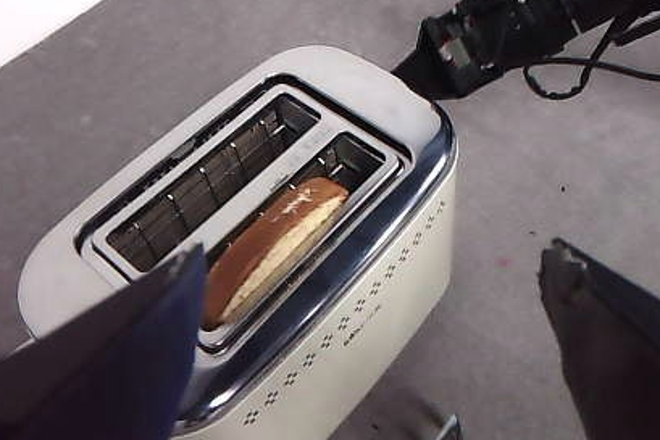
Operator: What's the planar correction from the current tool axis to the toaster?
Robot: left: 4.9 cm, down: 18.0 cm
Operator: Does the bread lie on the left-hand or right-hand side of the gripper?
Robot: left
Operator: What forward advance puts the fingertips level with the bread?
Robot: approx. 22.6 cm
